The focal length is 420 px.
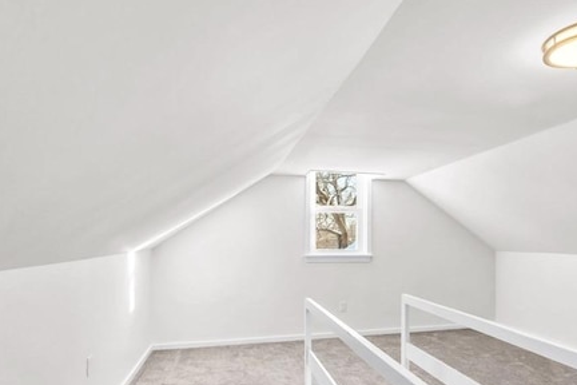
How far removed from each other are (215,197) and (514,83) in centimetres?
218

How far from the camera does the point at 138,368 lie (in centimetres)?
368

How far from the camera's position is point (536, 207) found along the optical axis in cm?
351

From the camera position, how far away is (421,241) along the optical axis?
16.2 ft

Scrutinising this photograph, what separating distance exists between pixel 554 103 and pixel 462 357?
8.74 ft

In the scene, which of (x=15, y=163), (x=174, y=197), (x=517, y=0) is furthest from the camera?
(x=174, y=197)

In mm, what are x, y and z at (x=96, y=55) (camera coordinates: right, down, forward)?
(-237, -170, 569)

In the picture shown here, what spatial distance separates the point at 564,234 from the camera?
3620 mm

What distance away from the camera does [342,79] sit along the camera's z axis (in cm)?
174

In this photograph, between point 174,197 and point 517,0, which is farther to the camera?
point 174,197

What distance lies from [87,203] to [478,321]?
74.2 inches

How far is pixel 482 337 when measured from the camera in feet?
14.7

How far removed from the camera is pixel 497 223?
14.2ft

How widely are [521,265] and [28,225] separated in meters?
4.95

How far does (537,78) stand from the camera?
73.9 inches

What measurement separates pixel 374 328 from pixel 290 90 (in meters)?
3.95

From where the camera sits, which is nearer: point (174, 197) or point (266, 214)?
point (174, 197)

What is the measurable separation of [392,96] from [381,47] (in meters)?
0.58

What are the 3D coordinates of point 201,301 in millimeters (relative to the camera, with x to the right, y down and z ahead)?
(-894, 1141, 4442)

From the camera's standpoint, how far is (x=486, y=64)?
1794 millimetres

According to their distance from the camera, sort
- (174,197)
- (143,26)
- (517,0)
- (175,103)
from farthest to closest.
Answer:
1. (174,197)
2. (517,0)
3. (175,103)
4. (143,26)

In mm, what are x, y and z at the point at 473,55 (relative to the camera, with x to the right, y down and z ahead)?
(781, -576, 1717)

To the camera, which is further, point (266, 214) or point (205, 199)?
point (266, 214)
